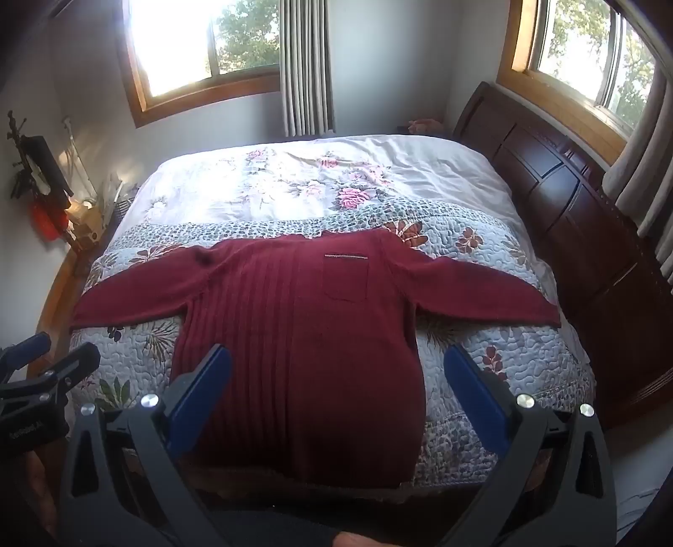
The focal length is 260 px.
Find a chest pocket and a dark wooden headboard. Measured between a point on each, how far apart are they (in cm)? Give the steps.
Chest pocket: at (344, 272), depth ≈ 49.1 cm
Dark wooden headboard: at (510, 137), depth ≈ 93.6 cm
Offset across the image ≈ 108.6 cm
Depth offset = 93.6 - 49.1 = 44.5 cm
Total distance = √(offset across the image² + depth offset²) = √(108.6² + 44.5²) = 117.4 cm
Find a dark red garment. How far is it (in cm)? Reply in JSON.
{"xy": [323, 401], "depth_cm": 36.4}
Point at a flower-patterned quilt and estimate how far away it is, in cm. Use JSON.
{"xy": [531, 359], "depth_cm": 40.5}
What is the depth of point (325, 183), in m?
1.06
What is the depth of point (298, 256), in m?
0.51
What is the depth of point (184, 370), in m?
0.37
